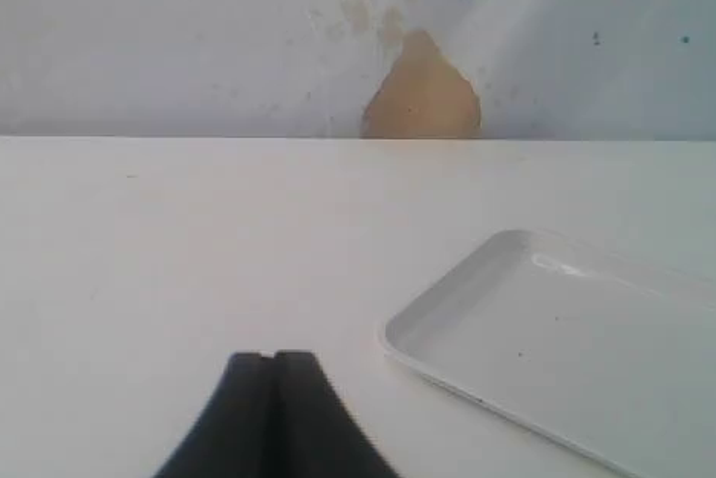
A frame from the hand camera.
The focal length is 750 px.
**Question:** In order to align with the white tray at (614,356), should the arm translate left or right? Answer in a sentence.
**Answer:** For alignment with the white tray at (614,356), the direction of travel is right.

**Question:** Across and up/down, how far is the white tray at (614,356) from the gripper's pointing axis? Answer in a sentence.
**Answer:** The sideways and vertical offset from the gripper's axis to the white tray at (614,356) is 7.7 in to the right and 6.3 in down.

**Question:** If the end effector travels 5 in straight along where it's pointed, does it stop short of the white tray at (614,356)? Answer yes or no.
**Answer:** yes

